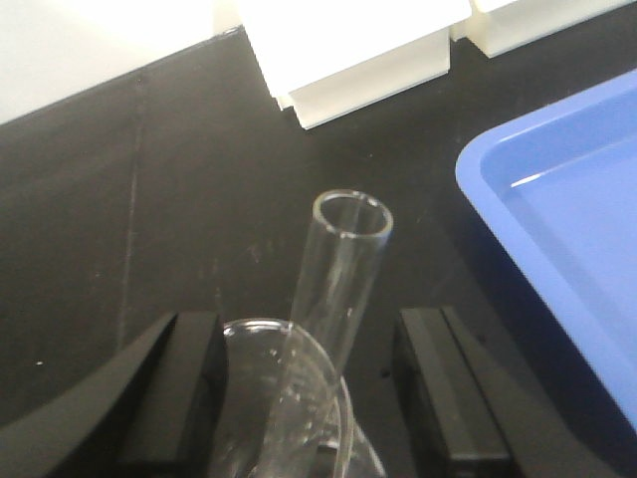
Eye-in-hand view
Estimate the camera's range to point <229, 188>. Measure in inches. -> Around 15.3 in.
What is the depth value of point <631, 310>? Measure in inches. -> Around 9.0 in.
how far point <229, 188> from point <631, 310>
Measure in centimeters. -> Around 27.3 cm.
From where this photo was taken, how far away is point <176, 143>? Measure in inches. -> Around 18.1 in.
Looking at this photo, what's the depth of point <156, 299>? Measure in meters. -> Around 0.331 m.
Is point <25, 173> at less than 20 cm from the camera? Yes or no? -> No.
